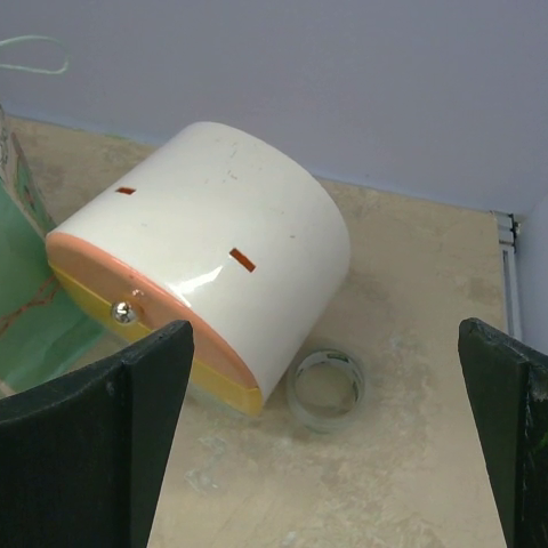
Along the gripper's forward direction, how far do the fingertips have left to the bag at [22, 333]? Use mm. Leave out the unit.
147

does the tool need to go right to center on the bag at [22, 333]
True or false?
False.

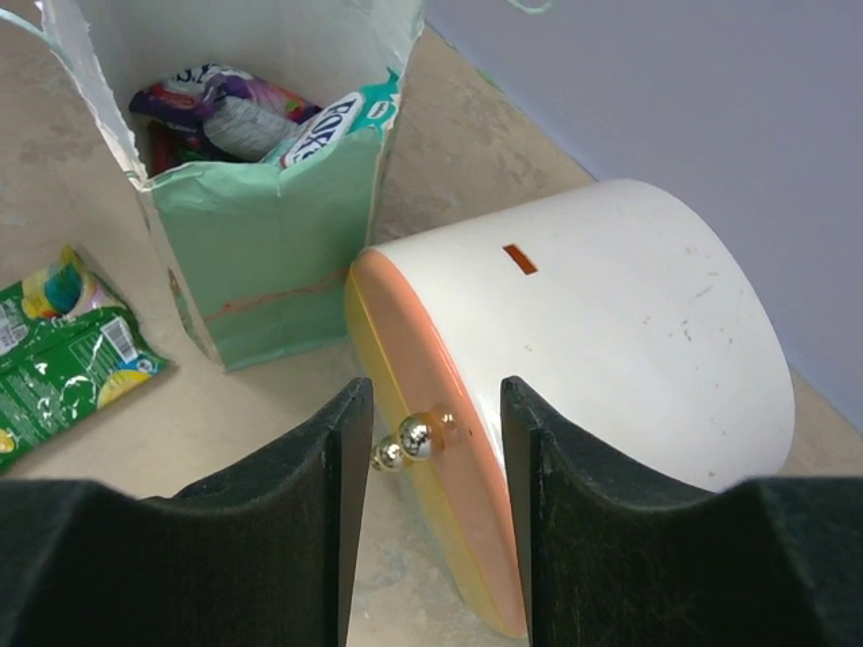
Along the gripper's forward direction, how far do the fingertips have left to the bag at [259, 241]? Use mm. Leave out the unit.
123

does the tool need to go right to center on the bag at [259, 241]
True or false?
False.

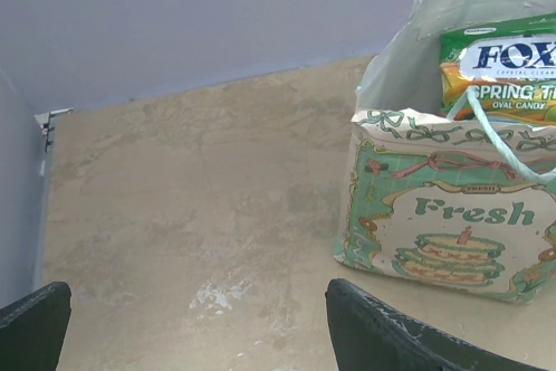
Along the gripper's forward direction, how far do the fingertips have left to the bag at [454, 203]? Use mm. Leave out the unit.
147

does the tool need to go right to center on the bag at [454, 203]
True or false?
True.

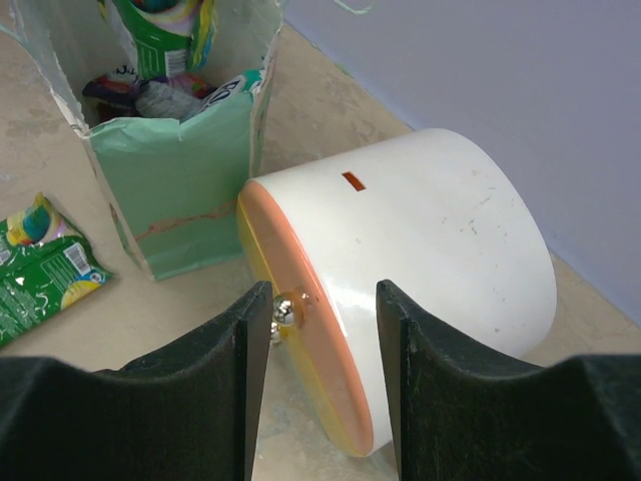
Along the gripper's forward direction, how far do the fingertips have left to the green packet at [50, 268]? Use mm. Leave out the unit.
162

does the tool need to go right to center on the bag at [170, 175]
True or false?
False.

